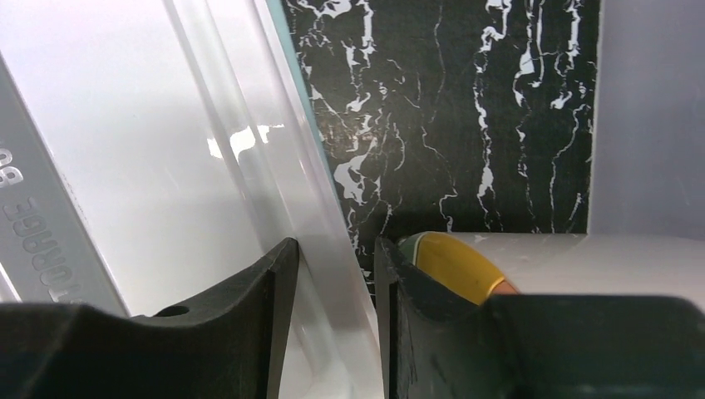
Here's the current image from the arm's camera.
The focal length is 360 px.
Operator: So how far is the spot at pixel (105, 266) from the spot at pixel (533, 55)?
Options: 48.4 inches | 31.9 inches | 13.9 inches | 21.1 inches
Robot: 13.9 inches
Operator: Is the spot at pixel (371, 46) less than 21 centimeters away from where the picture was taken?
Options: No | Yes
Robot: No
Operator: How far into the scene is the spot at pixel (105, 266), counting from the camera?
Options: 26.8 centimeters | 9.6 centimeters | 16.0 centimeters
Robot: 16.0 centimeters
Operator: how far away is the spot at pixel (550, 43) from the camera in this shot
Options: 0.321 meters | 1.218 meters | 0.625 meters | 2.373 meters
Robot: 0.321 meters
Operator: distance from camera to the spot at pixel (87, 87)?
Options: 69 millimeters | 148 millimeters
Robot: 148 millimeters
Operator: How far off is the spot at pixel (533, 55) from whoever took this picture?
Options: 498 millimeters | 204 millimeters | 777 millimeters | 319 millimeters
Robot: 319 millimeters
